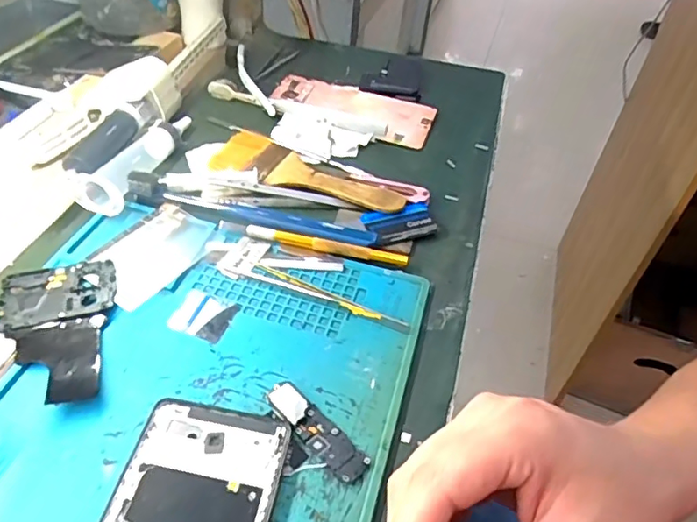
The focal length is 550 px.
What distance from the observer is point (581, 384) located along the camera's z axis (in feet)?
3.866

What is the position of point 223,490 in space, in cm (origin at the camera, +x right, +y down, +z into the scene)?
(-6.0, 11.0, 26.4)

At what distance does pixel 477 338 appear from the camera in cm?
134.5

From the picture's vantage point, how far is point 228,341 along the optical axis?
33.4 cm

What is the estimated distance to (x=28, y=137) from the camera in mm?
465

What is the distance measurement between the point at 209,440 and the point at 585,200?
41.90 inches

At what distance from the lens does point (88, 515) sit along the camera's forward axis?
10.07 inches

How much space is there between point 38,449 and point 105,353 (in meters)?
0.062

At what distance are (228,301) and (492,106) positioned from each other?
35.6 centimetres

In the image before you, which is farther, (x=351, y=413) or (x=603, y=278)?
(x=603, y=278)

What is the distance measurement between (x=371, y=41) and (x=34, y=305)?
7.831ft

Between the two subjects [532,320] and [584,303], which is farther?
[532,320]

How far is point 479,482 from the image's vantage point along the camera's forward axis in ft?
0.668

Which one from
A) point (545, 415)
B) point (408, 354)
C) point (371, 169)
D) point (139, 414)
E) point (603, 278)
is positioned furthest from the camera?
point (603, 278)

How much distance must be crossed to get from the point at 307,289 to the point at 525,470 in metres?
0.190

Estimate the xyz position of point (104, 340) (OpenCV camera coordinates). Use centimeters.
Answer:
(-14.4, 4.7, 32.2)

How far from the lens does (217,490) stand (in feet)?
0.862

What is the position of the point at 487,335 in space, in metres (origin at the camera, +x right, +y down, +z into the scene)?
(0.332, 0.178, 1.350)

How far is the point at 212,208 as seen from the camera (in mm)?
408

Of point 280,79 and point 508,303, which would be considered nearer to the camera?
point 280,79

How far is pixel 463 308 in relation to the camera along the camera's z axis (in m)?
0.367

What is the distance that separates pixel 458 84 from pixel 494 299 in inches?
36.12

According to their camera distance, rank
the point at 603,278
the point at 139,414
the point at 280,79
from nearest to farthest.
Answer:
1. the point at 139,414
2. the point at 280,79
3. the point at 603,278
